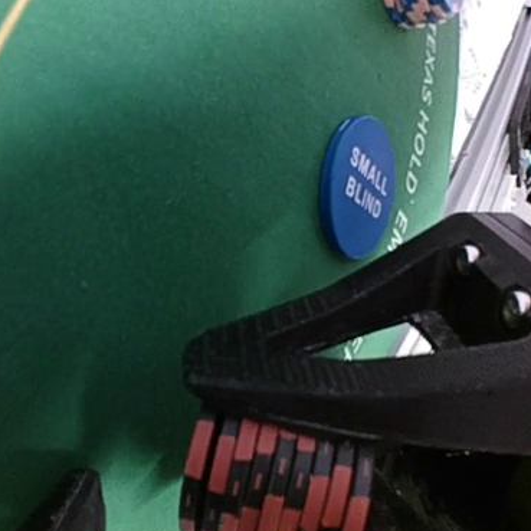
In this image, the blue button disc near (359, 171) sits on the gripper's right.
The forward distance from the fingertips along the gripper's axis to the blue button disc near (359, 171) is 86 millimeters.
For pointing at the blue button disc near (359, 171), the required shift in the wrist image is up.
